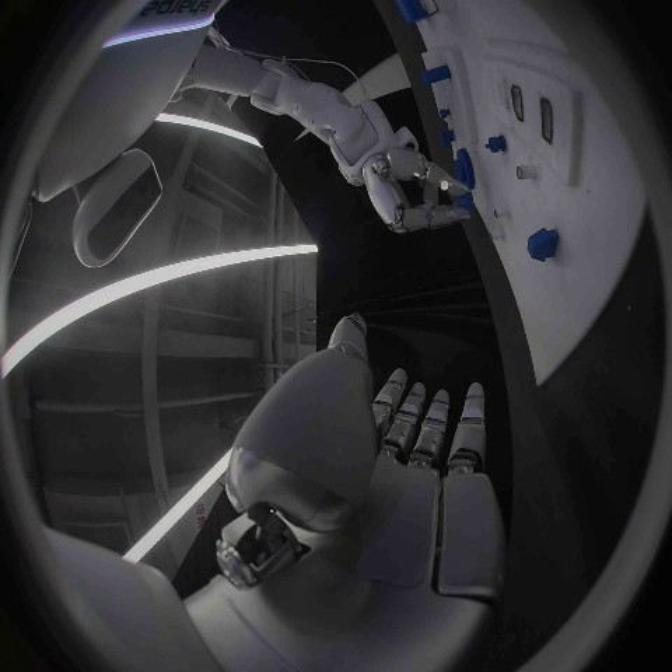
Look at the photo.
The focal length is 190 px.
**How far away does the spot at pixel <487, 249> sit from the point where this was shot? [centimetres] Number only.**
26.1

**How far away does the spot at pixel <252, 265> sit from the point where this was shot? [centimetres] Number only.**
250.7

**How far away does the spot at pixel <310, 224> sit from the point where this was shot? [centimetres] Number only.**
156.9

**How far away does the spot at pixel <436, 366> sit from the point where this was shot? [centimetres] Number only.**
76.8

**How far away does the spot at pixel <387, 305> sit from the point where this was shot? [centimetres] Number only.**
117.8

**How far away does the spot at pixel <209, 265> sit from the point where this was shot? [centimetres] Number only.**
131.8

